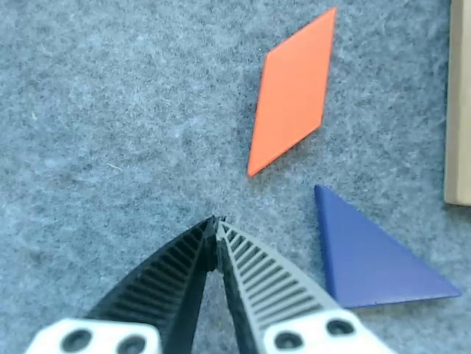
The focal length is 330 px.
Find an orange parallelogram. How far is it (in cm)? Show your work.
Location: (290, 107)
Edge pixels: (260, 87), (324, 97)
Size in pixels = sqrt((324 - 260)**2 + (97 - 87)**2) = 65 px
Actual size ~ 2.4 cm
Depth = focal length * actual size / size in pixels = 330 * 2.4 / 65 = 12.2 cm
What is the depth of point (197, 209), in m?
0.132
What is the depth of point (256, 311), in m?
0.081
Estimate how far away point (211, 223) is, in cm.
12.5
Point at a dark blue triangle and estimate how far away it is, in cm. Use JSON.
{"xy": [372, 271], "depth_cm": 12.0}
